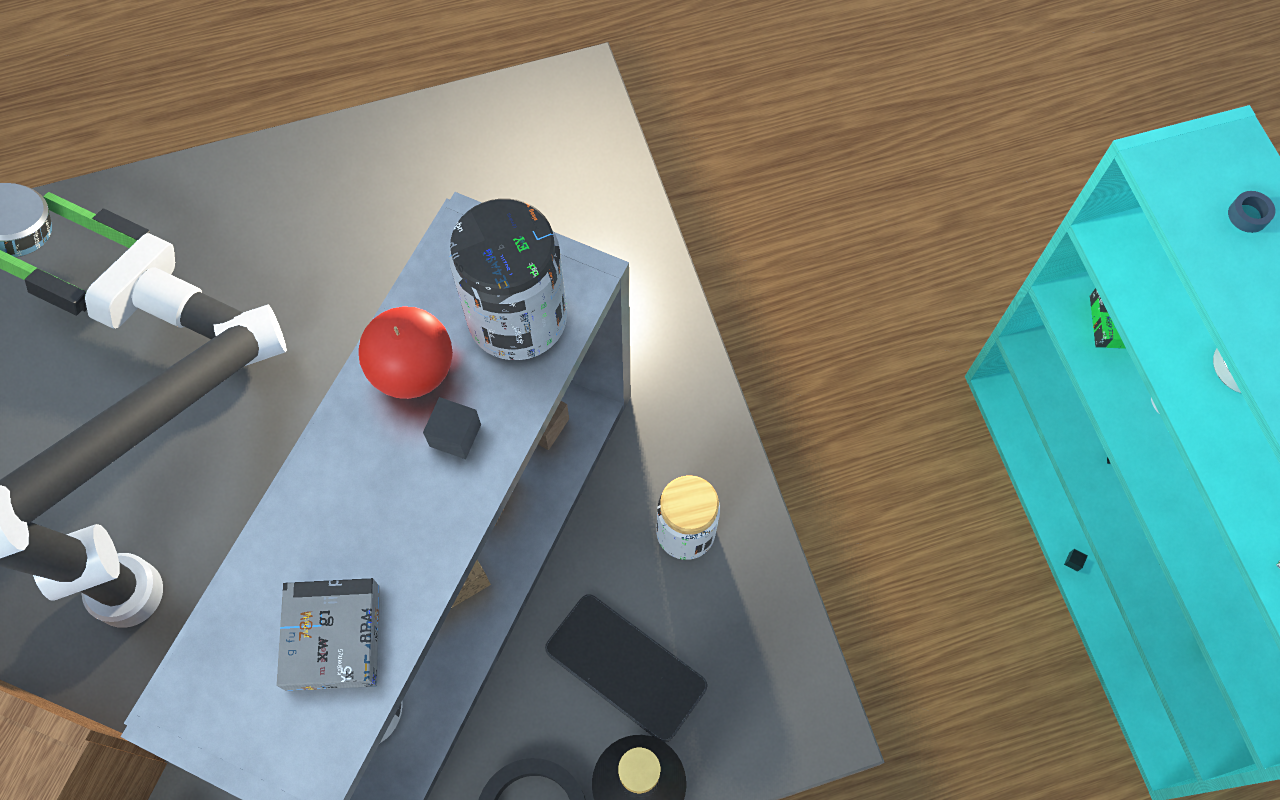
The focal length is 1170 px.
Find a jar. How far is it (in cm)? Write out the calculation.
Pixel: (509, 278)
Edge pixels: (456, 286), (561, 271)
Apparent size = sqrt((561 - 456)^2 + (286 - 271)^2) = 106 px
True size: about 7.9 cm
Depth = focal length * true size / apparent size = 1170 * 7.9 / 106 = 87.2 cm
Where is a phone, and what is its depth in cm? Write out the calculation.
Pixel: (626, 667)
Edge pixels: (563, 620), (688, 714)
Apparent size = sqrt((688 - 563)^2 + (714 - 620)^2) = 156 px
True size: about 15.4 cm
Depth = focal length * true size / apparent size = 1170 * 15.4 / 156 = 115.5 cm
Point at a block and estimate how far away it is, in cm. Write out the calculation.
Pixel: (452, 428)
Edge pixels: (443, 451), (460, 404)
Apparent size = sqrt((460 - 443)^2 + (451 - 404)^2) = 50 px
True size: about 3.9 cm
Depth = focal length * true size / apparent size = 1170 * 3.9 / 50 = 91.3 cm
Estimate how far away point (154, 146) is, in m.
2.380
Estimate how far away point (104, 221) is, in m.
1.267
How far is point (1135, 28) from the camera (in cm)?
250.3
